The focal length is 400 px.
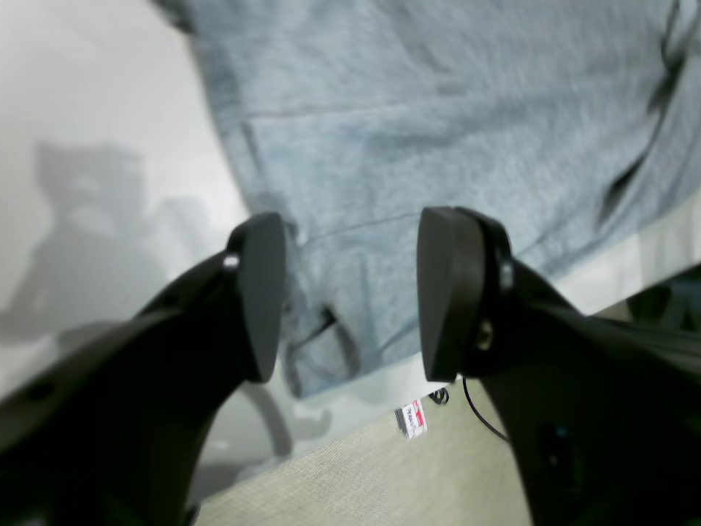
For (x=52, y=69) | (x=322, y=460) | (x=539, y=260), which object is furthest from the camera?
(x=322, y=460)

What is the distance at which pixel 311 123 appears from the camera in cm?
24.8

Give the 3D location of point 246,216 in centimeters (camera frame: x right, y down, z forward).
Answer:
(-6.4, -2.8, 24.5)

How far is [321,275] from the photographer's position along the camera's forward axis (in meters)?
0.259

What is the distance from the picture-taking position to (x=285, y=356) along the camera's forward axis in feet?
0.841

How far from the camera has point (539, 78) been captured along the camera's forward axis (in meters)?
0.313

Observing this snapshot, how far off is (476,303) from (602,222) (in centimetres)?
30.8

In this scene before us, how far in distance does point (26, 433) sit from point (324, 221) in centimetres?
21.6

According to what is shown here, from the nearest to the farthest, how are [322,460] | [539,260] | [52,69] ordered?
1. [52,69]
2. [539,260]
3. [322,460]

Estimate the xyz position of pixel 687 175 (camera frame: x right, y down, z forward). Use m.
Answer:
(0.322, -0.083, 0.368)

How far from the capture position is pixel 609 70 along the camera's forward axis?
1.116 ft

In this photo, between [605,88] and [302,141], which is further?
[605,88]

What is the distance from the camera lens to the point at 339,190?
0.852 ft

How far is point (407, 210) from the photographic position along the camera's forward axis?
0.277 m

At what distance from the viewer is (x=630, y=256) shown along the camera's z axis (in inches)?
14.53

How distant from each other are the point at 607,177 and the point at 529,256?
107mm

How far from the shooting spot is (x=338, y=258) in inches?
10.30

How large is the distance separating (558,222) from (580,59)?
143 mm

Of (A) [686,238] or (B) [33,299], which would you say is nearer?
(B) [33,299]

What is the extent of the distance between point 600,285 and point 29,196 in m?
0.427

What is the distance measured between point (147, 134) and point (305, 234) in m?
0.106

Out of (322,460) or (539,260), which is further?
(322,460)

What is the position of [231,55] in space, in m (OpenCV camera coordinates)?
(-0.070, -0.122, 0.236)
